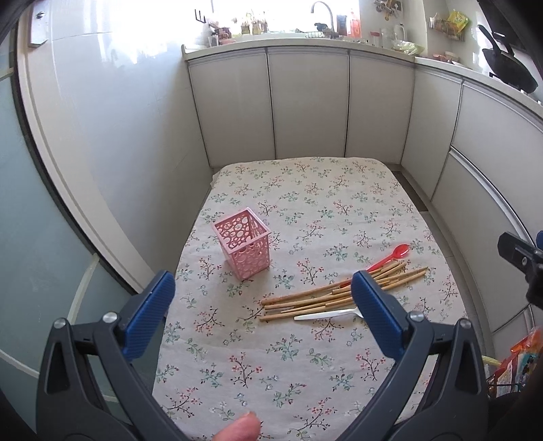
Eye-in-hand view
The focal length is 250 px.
**depth of the surface at [100, 303]
Measure in meters. Reply in plain English.**
The surface at [100, 303] appears at a camera distance of 0.283 m.

**Is it the case that the surface at [328, 109] is closer to the camera than the surface at [370, 235]? (Y/N)**
N

**How far back from the lens is the surface at [252, 281] (meters)? Reply in plain English.**
From where the picture was taken, the surface at [252, 281] is about 0.377 m away.

**What distance is the surface at [209, 142] from the camera at (meters)? Reply in plain English.**
The camera is separated from the surface at [209, 142] by 1.069 m.

